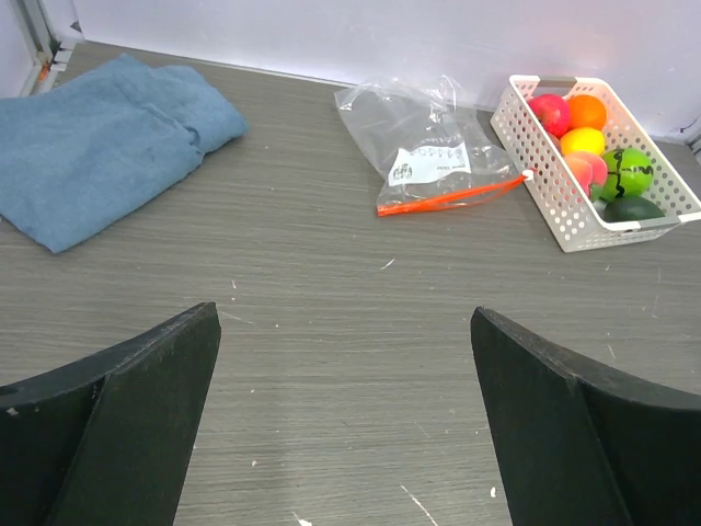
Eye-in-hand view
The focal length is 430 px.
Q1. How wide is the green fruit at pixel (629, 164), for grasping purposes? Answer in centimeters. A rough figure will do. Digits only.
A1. 7

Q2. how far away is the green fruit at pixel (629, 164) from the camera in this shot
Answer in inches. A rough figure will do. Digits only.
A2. 25

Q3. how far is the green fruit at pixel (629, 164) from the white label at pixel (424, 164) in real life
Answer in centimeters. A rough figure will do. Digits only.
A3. 33

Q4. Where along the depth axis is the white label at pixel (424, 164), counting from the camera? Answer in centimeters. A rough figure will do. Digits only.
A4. 57

